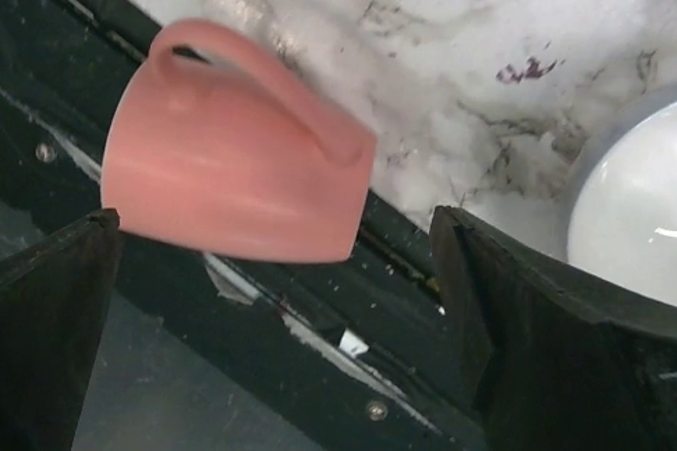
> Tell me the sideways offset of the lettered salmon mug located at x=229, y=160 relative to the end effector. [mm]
21 millimeters left
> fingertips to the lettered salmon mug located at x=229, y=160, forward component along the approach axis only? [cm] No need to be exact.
Around 5 centimeters
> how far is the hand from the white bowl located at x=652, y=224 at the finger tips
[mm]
Around 202 millimeters
